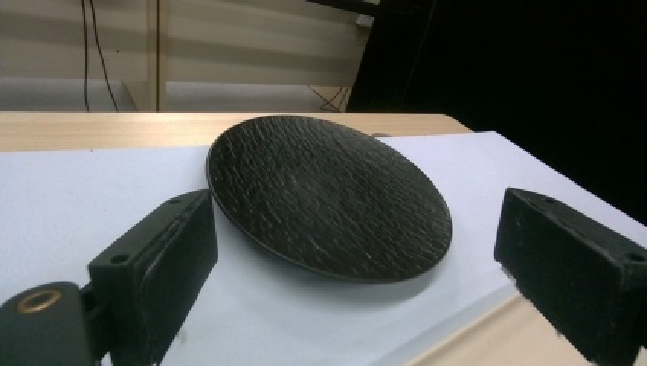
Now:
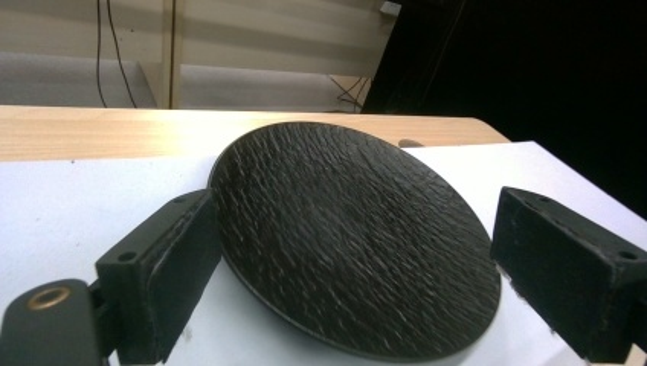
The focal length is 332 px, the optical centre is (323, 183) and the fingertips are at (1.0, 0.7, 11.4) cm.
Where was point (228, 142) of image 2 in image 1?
[220, 132]
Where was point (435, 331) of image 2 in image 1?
[395, 265]
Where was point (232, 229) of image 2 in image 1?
[228, 194]
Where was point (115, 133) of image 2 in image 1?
[112, 132]
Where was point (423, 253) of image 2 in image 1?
[388, 215]
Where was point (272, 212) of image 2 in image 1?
[260, 185]
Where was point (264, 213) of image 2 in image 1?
[253, 185]
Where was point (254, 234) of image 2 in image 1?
[246, 199]
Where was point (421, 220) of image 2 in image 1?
[388, 191]
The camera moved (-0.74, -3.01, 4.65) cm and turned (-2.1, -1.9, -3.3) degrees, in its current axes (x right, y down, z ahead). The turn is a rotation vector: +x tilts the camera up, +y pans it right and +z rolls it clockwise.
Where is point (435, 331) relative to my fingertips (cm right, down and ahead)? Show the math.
Match in image 1: (395, 265)
Lens distortion: small
Corrected for the turn = (395, 265) rotated by (2.1, 1.9, 3.3) degrees = (401, 257)
Disparity in y = 257 - 331 = -74 px
Pixels from centre = 257 - 183 = 74 px
Depth = (focal length * move down - pixels from centre * move ahead) / disparity = (332 * (-3.01) - 74 * 4.65) / (-74) = (-999.32 - 344.1) / (-74) = -1343.42 / (-74) = 18.2 cm
Right of the camera = (x - centre x) * depth / focal length = (435 - 323) * 18.2 / 332 = 6.1 cm
Down from the camera = (y - centre y) * depth / focal length = (331 - 183) * 18.2 / 332 = 8.1 cm
From the fingertips = (right, down, depth) - fingertips = (6.1, 8.1, 18.2) - (1.0, 0.7, 11.4) = (5.1, 7.4, 6.8) cm
Would closing now pinch that exact spot? no
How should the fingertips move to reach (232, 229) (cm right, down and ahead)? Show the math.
Match in image 1: (228, 194)
Lens distortion: small
Corrected for the turn = (228, 194) rotated by (2.1, 1.9, 3.3) degrees = (240, 177)
Disparity in y = 177 - 229 = -52 px
Pixels from centre = 177 - 183 = -6 px
Depth = (focal length * move down - pixels from centre * move ahead) / disparity = (332 * (-3.01) - (-6) * 4.65) / (-52) = (-999.32 - (-27.9)) / (-52) = -971.42 / (-52) = 18.7 cm
Right of the camera = (x - centre x) * depth / focal length = (232 - 323) * 18.7 / 332 = -5.1 cm
Down from the camera = (y - centre y) * depth / focal length = (229 - 183) * 18.7 / 332 = 2.6 cm
From the fingertips = (right, down, depth) - fingertips = (-5.1, 2.6, 18.7) - (1.0, 0.7, 11.4) = (-6.1, 1.9, 7.3) cm
Would closing now pinch that exact spot? no
